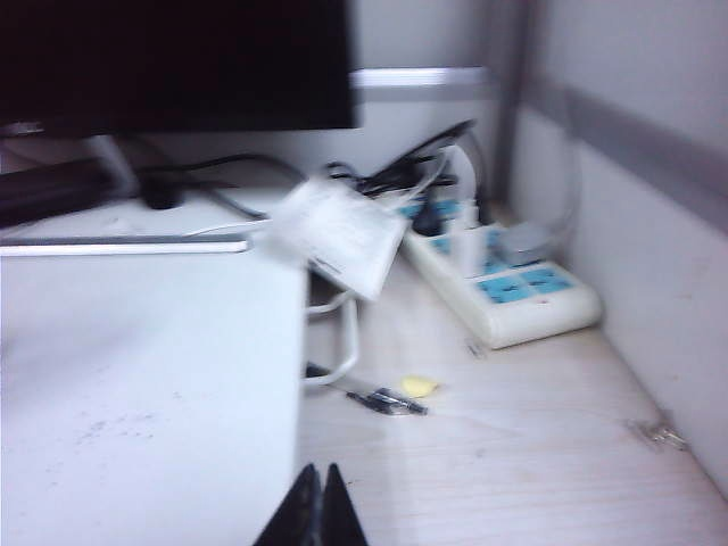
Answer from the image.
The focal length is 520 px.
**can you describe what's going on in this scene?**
it's a cluttered desk corner with a dark screen above a white surface on the left. on the right there's a power strip with things plugged in, with cables and a white packet-like item next to it. a few small bits, including a little yellow piece, lie on the light wood-look desktop, and the tip of a black gripper pokes in at the bottom.

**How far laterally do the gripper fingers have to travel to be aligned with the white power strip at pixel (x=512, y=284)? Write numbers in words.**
Twelve centimetres right

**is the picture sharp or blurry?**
pretty blurry

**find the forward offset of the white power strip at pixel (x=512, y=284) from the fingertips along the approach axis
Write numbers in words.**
Thirty centimetres

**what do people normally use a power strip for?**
plugging in several electrical devices

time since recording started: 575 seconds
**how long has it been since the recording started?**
it's been 575 seconds since the recording started.

